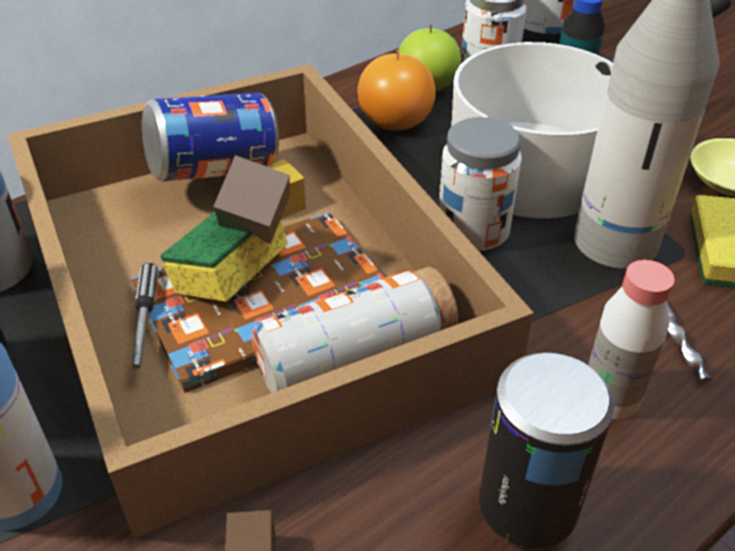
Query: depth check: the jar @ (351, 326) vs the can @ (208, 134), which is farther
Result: the can
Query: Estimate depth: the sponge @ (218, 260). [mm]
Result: 626 millimeters
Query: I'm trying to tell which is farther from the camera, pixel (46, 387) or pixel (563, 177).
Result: pixel (563, 177)
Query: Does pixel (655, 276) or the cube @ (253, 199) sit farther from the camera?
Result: the cube @ (253, 199)
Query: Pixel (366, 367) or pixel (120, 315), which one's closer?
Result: pixel (366, 367)
